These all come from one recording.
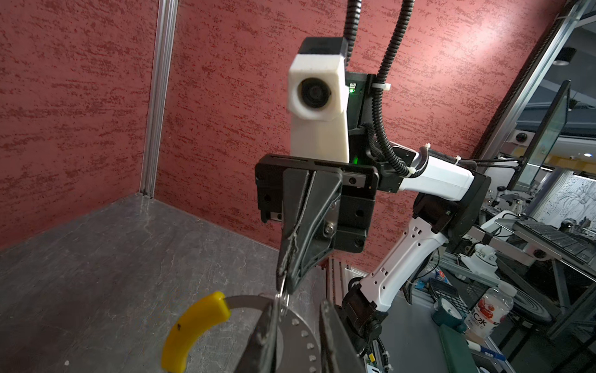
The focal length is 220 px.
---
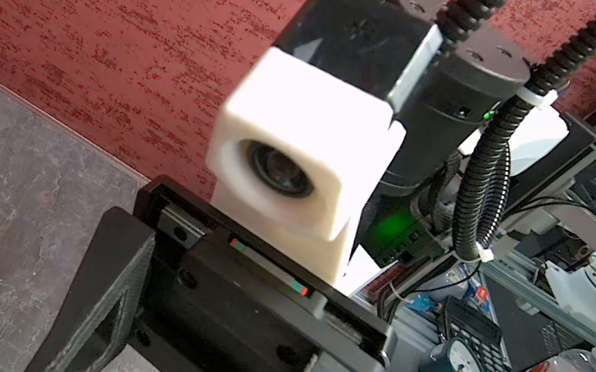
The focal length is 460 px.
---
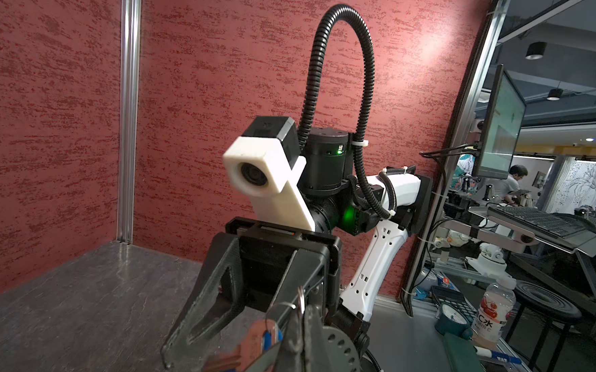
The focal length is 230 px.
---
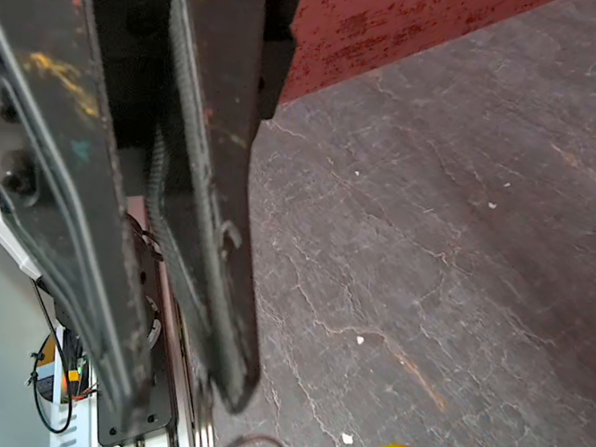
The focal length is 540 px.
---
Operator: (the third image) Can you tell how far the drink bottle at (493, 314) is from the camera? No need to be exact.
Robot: 61cm, roughly.
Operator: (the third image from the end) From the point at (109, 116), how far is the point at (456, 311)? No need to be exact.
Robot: That's roughly 71cm.
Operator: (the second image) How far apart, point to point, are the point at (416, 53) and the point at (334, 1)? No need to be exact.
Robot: roughly 2cm
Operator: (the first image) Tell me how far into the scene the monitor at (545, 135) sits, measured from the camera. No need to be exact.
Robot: About 49cm.
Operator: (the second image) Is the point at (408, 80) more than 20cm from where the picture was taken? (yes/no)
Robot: no
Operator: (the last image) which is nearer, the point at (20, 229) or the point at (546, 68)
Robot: The point at (20, 229), it seems.
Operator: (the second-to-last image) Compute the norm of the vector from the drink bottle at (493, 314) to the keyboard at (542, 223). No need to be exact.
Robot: The distance is about 30cm.
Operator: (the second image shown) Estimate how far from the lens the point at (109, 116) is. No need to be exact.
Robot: It's about 76cm away.
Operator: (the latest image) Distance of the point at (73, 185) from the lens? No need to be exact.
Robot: It's about 9cm away.
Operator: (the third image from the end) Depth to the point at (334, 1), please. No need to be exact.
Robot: The point at (334, 1) sits about 11cm away.
